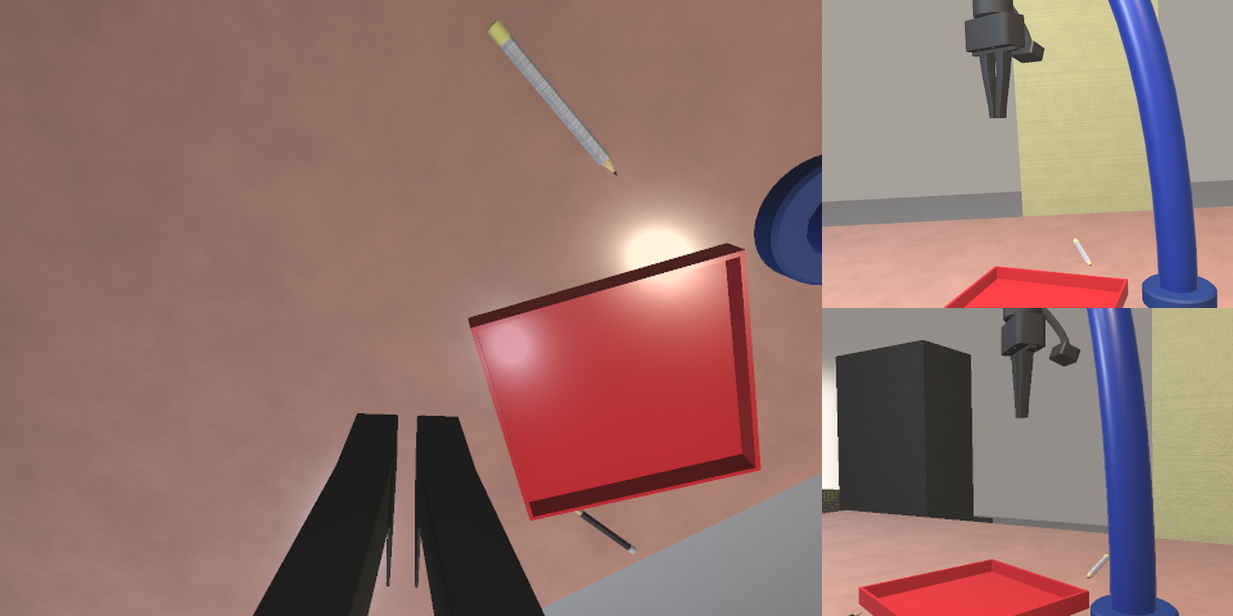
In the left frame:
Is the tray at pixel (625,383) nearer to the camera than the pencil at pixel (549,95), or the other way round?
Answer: pencil
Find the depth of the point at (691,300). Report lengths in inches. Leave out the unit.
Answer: 13.6
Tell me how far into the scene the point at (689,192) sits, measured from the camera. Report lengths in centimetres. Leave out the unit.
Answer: 32.0
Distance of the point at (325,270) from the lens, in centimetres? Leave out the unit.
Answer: 34.9
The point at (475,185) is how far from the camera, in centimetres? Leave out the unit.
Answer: 32.3
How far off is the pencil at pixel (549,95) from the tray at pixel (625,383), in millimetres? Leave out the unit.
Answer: 232
